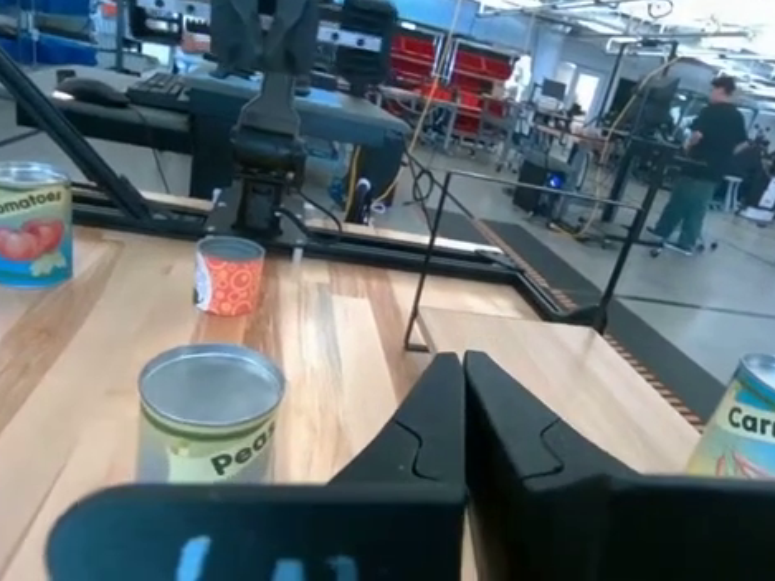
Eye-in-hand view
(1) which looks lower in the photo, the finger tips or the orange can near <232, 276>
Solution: The finger tips.
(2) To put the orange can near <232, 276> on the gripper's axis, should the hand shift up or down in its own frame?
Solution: Down.
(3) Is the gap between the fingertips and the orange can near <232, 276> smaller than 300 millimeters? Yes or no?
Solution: No.
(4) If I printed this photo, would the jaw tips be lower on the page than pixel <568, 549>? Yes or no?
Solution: No.
